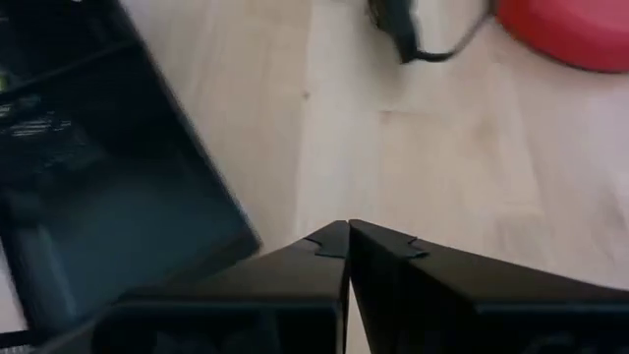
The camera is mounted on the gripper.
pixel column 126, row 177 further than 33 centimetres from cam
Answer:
no
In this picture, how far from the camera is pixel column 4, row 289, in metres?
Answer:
Close to 0.154 metres.
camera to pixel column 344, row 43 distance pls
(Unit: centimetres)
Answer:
22.1 centimetres.
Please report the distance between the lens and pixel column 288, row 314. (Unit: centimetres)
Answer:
Roughly 3.7 centimetres.
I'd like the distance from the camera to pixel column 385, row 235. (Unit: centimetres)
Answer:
8.4 centimetres or so.
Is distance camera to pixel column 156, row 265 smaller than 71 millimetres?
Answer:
no
